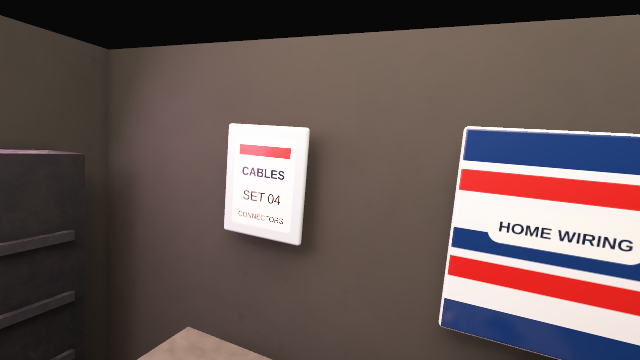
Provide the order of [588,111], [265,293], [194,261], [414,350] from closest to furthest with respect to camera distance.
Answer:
[588,111], [414,350], [265,293], [194,261]

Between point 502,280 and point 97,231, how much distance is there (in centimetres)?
179.7

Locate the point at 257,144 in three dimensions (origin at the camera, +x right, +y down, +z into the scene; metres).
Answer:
(-0.229, -0.130, 1.127)

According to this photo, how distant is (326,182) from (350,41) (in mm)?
494

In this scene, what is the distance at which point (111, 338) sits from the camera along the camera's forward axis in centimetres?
166.9

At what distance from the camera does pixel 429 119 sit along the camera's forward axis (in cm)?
96.9

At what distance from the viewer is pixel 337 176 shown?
1.101 m

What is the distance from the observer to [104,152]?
61.42 inches

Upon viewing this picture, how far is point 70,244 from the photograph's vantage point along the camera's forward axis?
4.122ft

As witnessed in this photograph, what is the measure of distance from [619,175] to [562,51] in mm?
354

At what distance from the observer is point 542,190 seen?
0.797m

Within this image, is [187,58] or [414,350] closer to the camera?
[414,350]

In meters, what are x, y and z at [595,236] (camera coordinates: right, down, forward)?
(0.682, 0.140, 0.761)

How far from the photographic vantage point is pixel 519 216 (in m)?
0.821

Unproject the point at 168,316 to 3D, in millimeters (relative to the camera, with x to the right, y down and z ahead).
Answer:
(-733, 660, 1485)

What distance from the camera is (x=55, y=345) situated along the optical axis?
1.249 meters

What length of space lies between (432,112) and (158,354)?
120.5cm

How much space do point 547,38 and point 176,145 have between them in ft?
4.608

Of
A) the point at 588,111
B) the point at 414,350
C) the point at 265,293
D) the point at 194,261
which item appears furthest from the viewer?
the point at 194,261

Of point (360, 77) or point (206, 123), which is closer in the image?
point (360, 77)

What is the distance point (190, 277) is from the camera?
4.633ft

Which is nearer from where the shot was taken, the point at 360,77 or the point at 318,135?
the point at 360,77

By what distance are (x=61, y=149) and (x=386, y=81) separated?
144.7 cm
